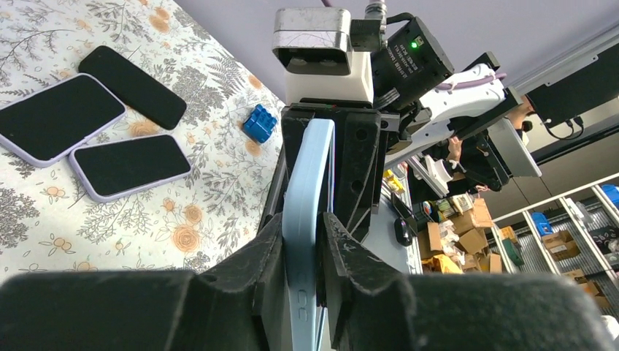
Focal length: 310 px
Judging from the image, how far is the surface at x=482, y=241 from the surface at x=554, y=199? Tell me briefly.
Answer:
Just about 142.7 centimetres.
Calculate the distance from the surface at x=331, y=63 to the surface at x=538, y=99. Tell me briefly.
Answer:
Looks like 94.1 centimetres.
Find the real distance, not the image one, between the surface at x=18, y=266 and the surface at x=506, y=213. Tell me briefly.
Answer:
Around 468.0 centimetres, point to point.
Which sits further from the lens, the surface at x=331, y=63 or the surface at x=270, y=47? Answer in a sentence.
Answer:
I think the surface at x=270, y=47.
